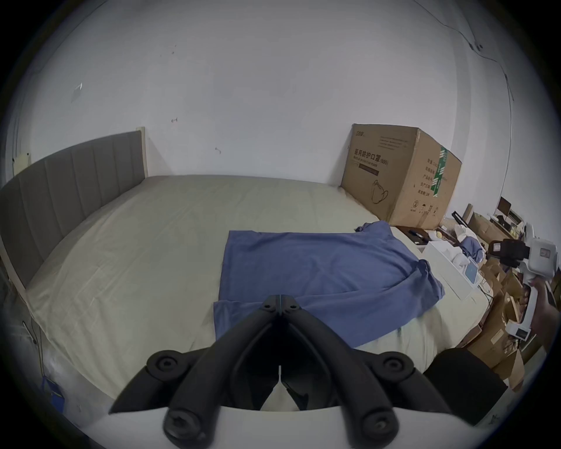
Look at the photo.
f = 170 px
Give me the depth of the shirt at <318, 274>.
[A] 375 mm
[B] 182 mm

A

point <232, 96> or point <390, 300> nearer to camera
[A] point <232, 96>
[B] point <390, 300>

B

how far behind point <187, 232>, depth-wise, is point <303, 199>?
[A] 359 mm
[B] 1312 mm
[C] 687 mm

A

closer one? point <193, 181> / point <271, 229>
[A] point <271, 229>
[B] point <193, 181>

A

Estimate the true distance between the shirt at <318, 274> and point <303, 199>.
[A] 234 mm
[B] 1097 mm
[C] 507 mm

C

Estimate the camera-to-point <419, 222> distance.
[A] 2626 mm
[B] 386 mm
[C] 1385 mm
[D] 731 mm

D

